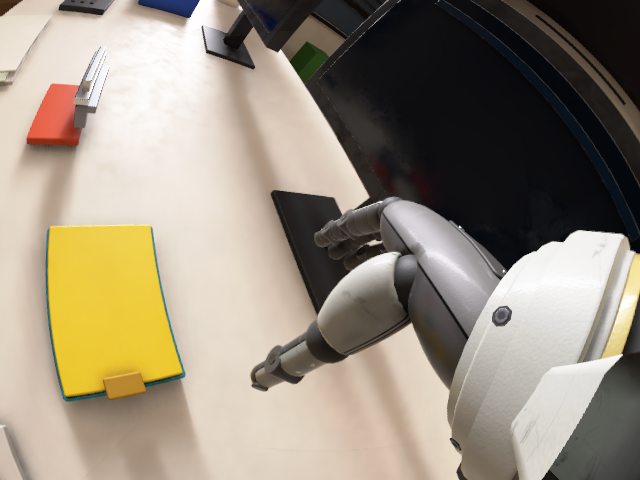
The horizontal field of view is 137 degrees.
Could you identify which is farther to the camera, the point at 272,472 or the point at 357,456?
the point at 357,456

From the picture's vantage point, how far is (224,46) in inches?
23.97

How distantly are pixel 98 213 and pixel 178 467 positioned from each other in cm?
28.1

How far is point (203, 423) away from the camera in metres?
0.205

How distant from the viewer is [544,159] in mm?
216

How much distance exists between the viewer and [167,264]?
268 millimetres

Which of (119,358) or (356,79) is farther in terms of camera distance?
(356,79)

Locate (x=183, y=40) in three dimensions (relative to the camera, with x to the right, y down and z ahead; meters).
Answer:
(-0.367, -0.537, 0.512)

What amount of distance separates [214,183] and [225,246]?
106mm

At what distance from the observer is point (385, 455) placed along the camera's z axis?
0.313 metres

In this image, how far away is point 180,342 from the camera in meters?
0.237

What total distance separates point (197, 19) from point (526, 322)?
108.0cm

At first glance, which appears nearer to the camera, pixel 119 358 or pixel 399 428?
pixel 119 358

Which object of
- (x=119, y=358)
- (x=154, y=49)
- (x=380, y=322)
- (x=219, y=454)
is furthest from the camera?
(x=154, y=49)

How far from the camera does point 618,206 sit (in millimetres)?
154

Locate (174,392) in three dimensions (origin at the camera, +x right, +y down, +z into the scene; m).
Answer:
(-0.142, 0.149, 0.205)

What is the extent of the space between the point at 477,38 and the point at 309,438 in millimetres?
564

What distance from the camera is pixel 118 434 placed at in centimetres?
14.5

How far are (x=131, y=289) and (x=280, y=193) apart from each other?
0.968 ft

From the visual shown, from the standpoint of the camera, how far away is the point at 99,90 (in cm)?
22.0

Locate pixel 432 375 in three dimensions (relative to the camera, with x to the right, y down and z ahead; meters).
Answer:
(0.245, 0.295, 0.495)

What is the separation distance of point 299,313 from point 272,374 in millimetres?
263

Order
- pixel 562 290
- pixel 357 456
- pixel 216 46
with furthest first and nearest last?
pixel 216 46 > pixel 357 456 > pixel 562 290
